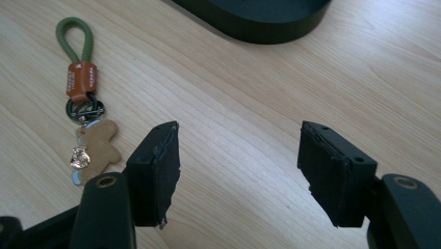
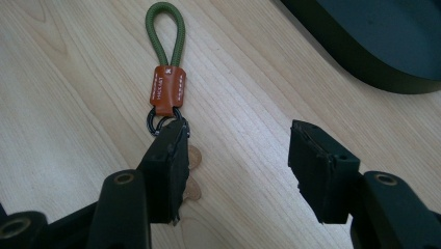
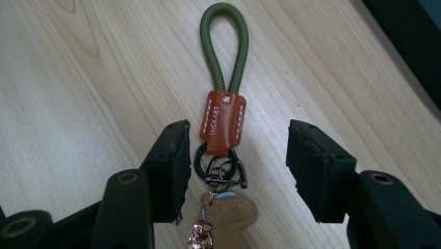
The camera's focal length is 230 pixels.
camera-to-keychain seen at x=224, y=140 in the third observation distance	0.137 m.
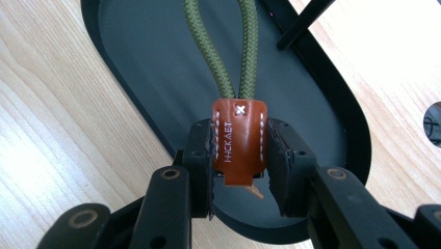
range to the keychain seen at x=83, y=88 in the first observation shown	0.200 m.
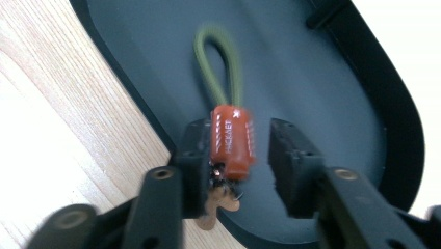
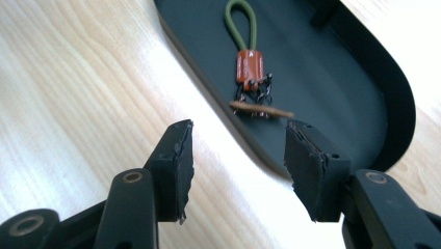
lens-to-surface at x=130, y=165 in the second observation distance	0.173 m.
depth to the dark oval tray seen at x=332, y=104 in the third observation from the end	0.215 m.
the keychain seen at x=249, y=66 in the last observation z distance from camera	0.220 m.
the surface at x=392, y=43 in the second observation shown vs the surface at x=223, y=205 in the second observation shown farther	The surface at x=392, y=43 in the second observation shown.
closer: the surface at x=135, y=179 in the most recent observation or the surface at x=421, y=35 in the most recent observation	The surface at x=135, y=179 in the most recent observation.
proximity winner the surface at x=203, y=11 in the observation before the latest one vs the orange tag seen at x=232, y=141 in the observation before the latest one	The orange tag seen at x=232, y=141 in the observation before the latest one.
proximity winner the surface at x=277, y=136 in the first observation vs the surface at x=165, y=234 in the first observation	The surface at x=165, y=234 in the first observation.
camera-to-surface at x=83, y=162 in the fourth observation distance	0.193 m.
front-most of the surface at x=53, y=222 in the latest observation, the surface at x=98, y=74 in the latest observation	The surface at x=53, y=222 in the latest observation.
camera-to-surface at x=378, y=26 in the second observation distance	0.201 m.
